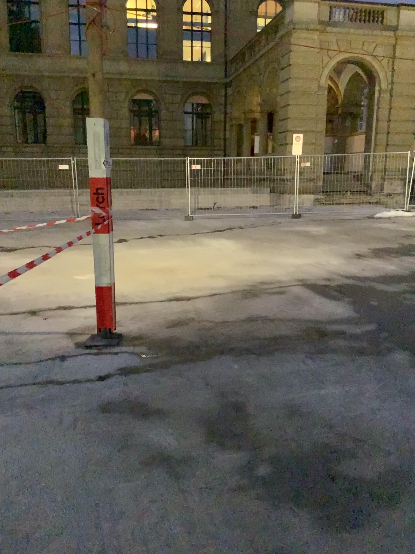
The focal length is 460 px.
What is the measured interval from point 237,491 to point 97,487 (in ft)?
2.32

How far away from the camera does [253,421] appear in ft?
9.42

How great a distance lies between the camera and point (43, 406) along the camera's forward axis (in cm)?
312

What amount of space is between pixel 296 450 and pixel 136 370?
156 cm

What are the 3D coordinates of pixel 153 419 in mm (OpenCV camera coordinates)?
(-339, 949, 2930)

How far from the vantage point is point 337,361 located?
3719 millimetres

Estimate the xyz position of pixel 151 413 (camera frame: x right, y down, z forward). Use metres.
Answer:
(-0.36, 0.93, 3.01)

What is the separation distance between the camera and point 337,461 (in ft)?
8.07

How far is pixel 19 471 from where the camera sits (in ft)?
8.03

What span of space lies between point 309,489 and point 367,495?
0.90 feet

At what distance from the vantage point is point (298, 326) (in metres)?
4.57

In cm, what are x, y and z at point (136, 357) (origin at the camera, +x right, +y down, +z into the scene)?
(-60, 74, 394)

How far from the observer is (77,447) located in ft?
8.69

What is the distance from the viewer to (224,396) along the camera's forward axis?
10.6ft

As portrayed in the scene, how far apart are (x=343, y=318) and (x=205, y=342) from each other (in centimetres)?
153

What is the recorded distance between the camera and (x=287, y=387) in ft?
10.9

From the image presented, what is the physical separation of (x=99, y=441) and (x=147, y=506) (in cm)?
65
